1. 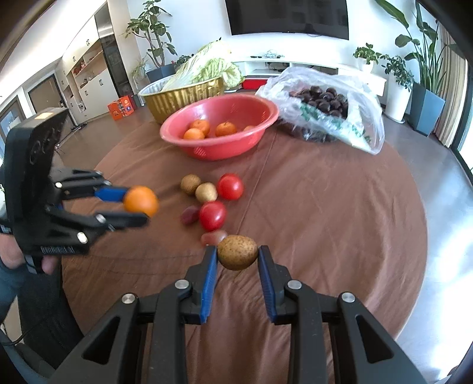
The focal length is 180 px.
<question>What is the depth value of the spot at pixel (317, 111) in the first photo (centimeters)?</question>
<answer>About 23.8 centimeters.</answer>
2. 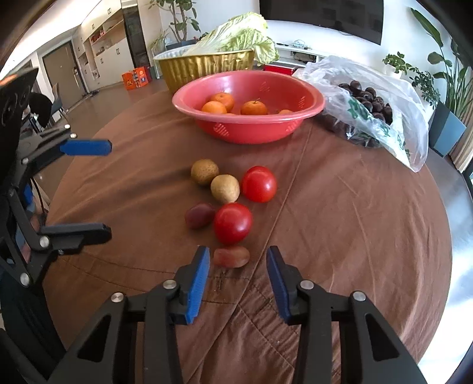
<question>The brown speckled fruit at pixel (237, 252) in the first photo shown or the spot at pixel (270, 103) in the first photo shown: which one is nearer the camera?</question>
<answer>Looks like the brown speckled fruit at pixel (237, 252) in the first photo shown.</answer>
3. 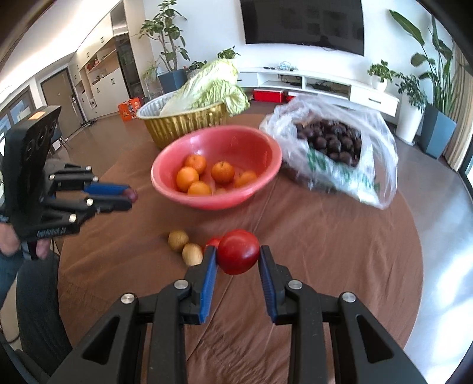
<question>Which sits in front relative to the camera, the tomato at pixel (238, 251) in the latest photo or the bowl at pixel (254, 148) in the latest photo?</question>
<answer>The closer one is the tomato.</answer>
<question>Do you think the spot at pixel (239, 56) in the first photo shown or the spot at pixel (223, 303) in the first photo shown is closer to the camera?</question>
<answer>The spot at pixel (223, 303) in the first photo shown sits closer.</answer>
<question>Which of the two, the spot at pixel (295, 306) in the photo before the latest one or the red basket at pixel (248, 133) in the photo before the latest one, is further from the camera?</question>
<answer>The red basket at pixel (248, 133) in the photo before the latest one is the farther one.</answer>
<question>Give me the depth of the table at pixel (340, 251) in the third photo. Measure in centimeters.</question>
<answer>About 19.3 centimeters from the camera.</answer>
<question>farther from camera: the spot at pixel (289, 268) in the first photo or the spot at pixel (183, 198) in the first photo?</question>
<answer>The spot at pixel (183, 198) in the first photo is the farther one.</answer>
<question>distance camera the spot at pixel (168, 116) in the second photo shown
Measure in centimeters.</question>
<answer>27.3 centimeters from the camera.</answer>
